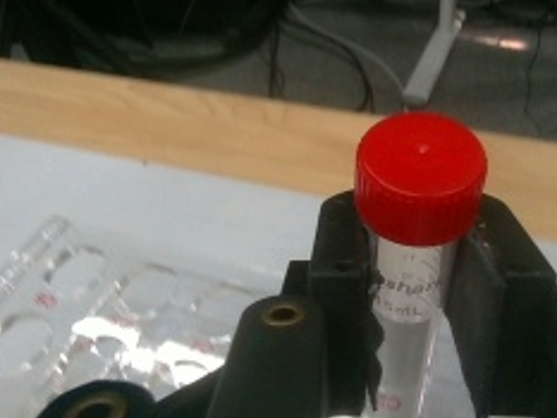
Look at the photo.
1. Looking at this photo, what's the depth of point (132, 27)?
[1] 145.3 cm [2] 88.4 cm
1
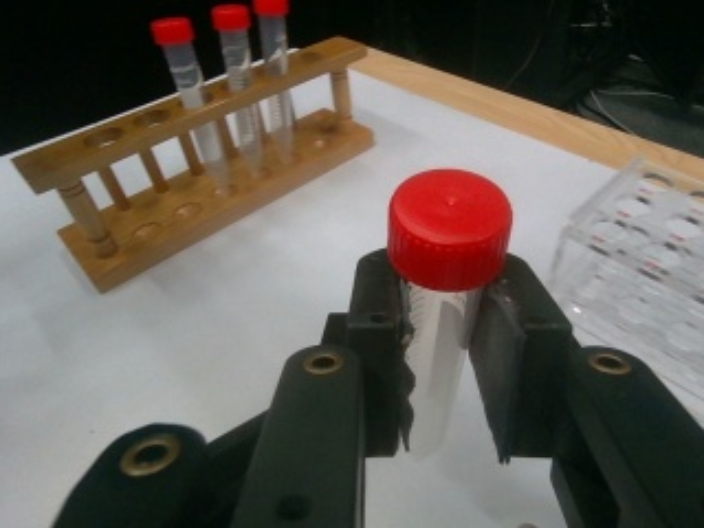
2. Looking at this photo, what's the depth of point (196, 71)?
[1] 63.5 cm [2] 275.9 cm [3] 30.4 cm [4] 132.4 cm
3
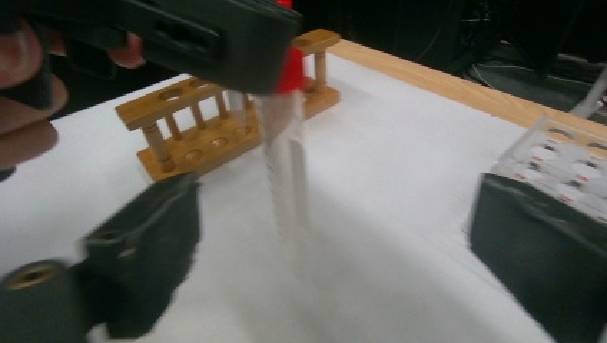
3. Looking at this photo, what's the depth of point (52, 236)?
[1] 27.6 cm [2] 11.3 cm [3] 17.7 cm
1
